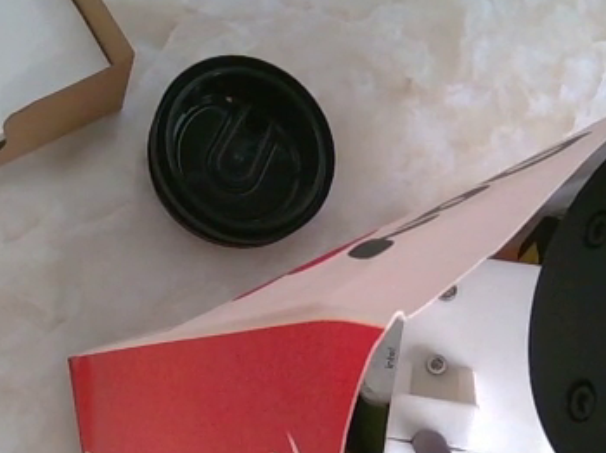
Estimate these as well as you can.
Question: gripper aperture needed for the black lid located at (238, 139)?
Answer: 3.5 inches

Question: Depth-wise, which is further back, the black lid located at (238, 139) or the cardboard box located at (80, 82)?
Answer: the black lid

